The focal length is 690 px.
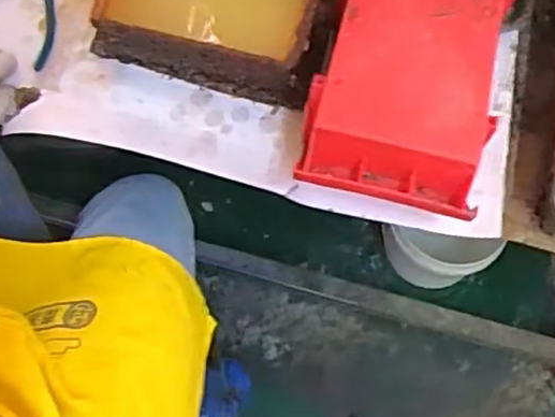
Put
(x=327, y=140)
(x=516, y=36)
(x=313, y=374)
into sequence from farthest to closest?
1. (x=313, y=374)
2. (x=516, y=36)
3. (x=327, y=140)

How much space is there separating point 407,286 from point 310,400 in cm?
31.9

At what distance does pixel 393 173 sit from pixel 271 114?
0.158 m

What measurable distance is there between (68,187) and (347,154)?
3.168 feet

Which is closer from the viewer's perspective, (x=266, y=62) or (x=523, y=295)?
(x=266, y=62)

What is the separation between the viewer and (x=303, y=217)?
4.905 ft

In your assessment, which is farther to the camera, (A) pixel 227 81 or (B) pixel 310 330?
(B) pixel 310 330

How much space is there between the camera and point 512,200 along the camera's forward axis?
0.676 meters

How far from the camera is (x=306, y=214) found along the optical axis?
4.894 ft

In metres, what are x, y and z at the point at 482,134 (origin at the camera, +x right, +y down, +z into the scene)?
(0.164, -0.059, 0.546)

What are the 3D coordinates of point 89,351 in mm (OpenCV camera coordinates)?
(-163, 124, 608)

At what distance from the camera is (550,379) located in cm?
139.1

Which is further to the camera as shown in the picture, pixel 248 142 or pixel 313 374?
pixel 313 374

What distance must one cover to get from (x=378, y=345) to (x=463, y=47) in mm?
915

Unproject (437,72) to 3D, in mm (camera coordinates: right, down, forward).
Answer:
(133, -113, 566)

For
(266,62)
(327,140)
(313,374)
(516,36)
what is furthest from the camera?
(313,374)

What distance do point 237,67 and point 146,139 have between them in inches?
4.36

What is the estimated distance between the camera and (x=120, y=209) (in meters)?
0.721

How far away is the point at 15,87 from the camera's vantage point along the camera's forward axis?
26.77 inches

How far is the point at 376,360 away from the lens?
1.379 m

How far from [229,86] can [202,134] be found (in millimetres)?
58

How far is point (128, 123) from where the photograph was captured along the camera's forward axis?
26.24 inches

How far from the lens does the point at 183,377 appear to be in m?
0.627
